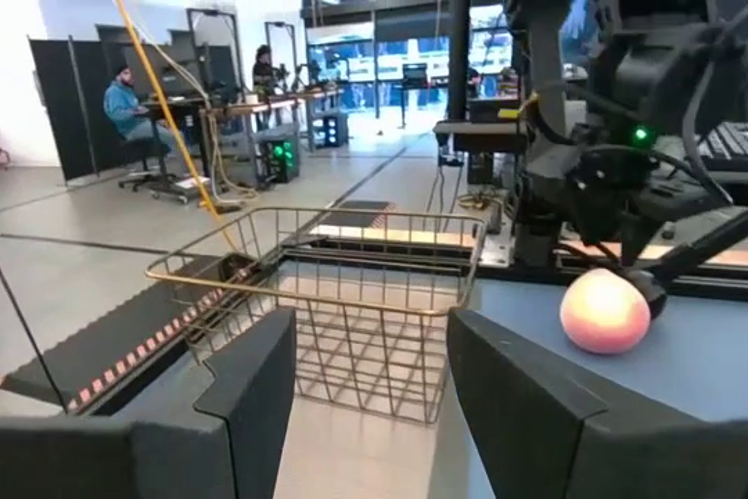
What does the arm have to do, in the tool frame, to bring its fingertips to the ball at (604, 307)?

It's 0.251 metres right, 0.135 metres down and 0.282 metres forward in the gripper's frame.

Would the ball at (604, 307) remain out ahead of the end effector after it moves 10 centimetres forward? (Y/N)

Y

